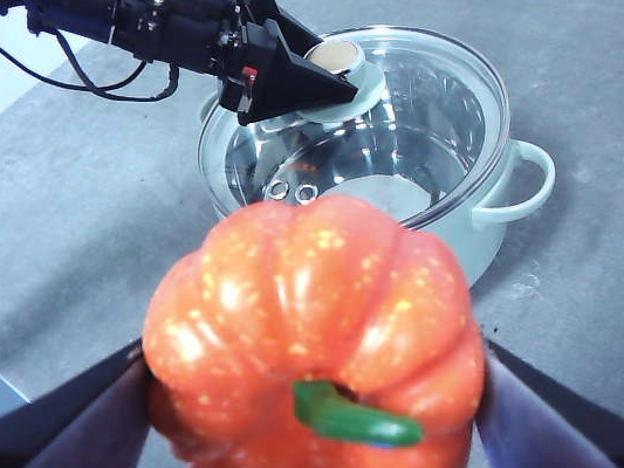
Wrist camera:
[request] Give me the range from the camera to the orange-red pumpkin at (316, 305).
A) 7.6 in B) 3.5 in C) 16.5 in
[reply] B)
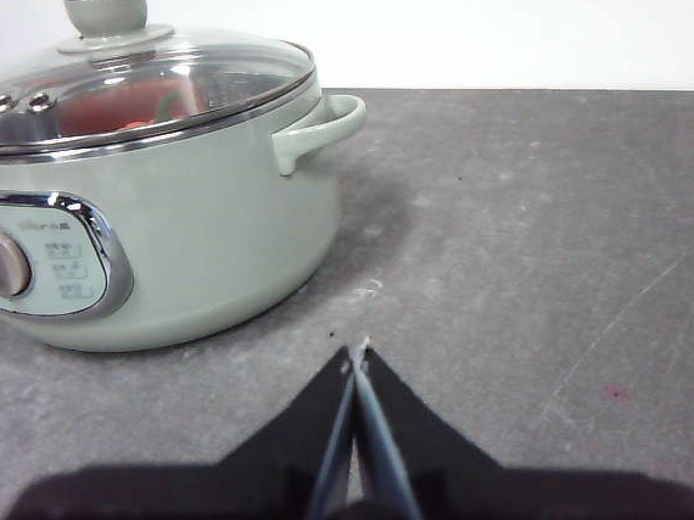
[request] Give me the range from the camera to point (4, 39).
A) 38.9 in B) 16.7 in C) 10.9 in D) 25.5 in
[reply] A)
